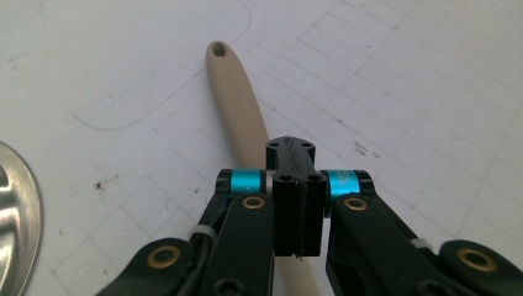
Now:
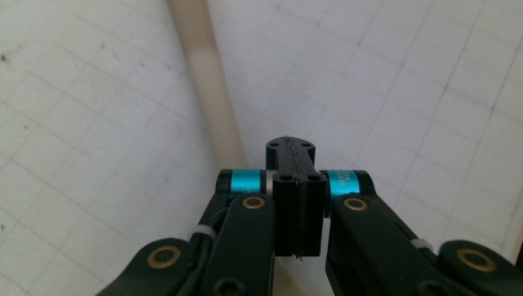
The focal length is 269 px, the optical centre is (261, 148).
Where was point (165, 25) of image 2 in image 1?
hidden
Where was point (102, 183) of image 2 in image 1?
out of view
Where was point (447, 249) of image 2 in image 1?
on the gripper
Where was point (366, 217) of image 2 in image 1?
on the gripper
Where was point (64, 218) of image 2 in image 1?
out of view
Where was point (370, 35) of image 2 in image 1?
[467, 227]
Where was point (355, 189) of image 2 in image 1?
on the gripper
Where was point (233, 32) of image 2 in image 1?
hidden
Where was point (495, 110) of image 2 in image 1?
out of view
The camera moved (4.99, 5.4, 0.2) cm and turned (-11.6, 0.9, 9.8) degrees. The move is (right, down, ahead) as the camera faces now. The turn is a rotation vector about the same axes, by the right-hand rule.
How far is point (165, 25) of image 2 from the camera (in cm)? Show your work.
Same point in image 1: hidden, so can't triangulate
Depth by eye ≈ 14.5 cm
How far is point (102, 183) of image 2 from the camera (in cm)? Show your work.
Same point in image 1: out of view, so can't triangulate
Depth by eye ≈ 12.5 cm
